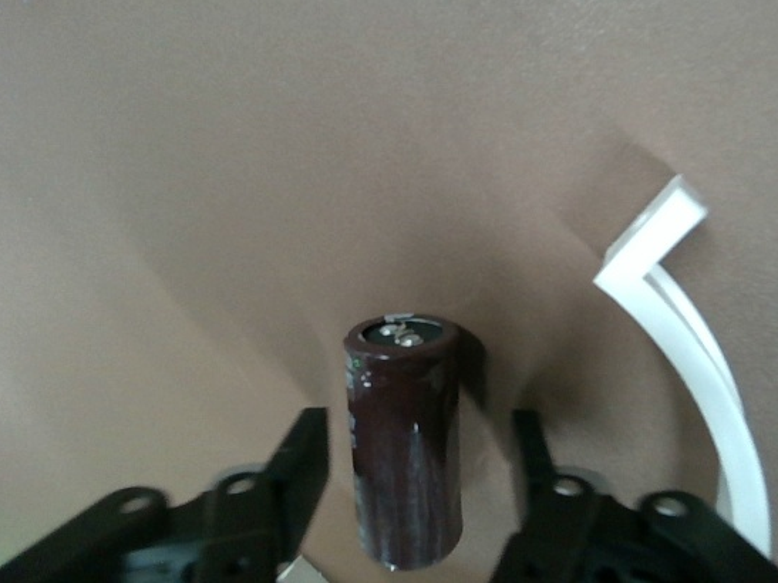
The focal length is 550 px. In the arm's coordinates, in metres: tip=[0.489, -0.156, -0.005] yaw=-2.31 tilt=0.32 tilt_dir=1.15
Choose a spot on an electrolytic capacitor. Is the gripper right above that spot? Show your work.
Electrolytic capacitor: at (406, 457)
Spot straight below the gripper: (417, 456)
Offset right in the picture ≈ 0.009 m
Offset up in the picture ≈ 0.019 m
Picture right, in the arm's axes = (cos(yaw), sin(yaw)) = (cos(-2.31), sin(-2.31)) = (-0.674, -0.739)
Picture up, in the arm's axes = (-sin(yaw), cos(yaw)) = (0.739, -0.674)
Move = offset right · picture right + offset up · picture up = 0.009 · (-0.674, -0.739) + 0.019 · (0.739, -0.674) = (0.008, -0.019) m
New position = tip + move = (0.489, -0.156) + (0.008, -0.019) = (0.497, -0.175) m
Distance to move = √(0.008² + (-0.019)²) = 0.021 m
Lined up (within 0.02 m)? 0.021 ≥ 0.02, so no
